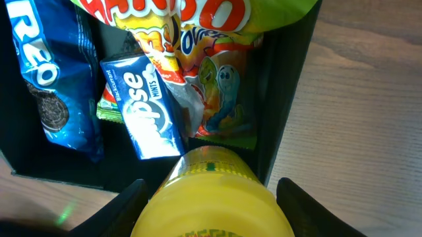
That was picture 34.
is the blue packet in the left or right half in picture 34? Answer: Left.
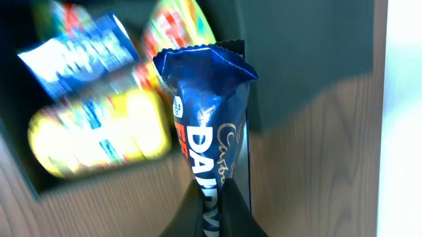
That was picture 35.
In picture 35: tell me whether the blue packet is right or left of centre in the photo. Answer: Left.
